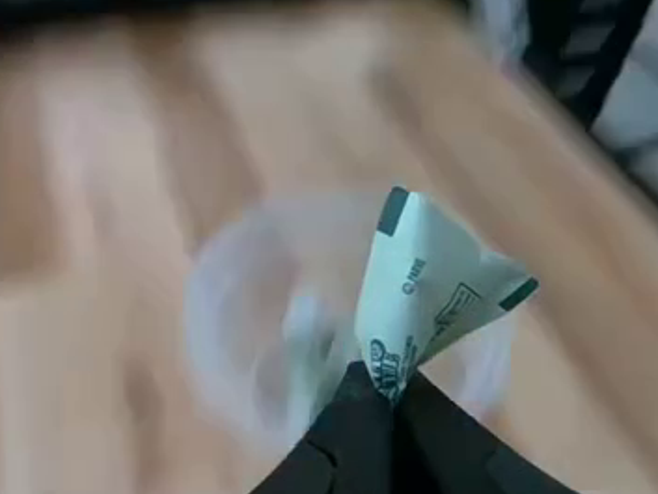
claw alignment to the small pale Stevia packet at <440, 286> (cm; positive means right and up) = +1, +2
